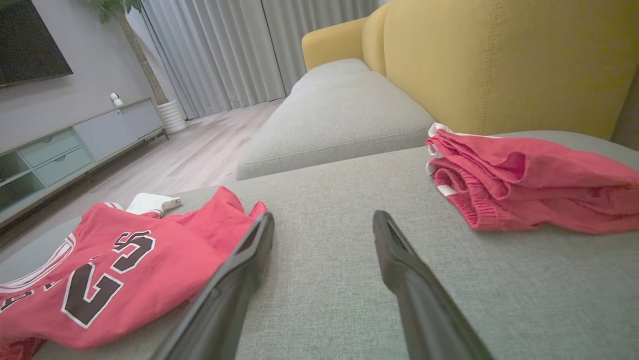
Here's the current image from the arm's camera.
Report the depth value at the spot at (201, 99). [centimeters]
371.3 centimeters

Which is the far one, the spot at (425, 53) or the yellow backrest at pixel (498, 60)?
the spot at (425, 53)

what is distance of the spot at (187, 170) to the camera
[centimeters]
178.0 centimeters

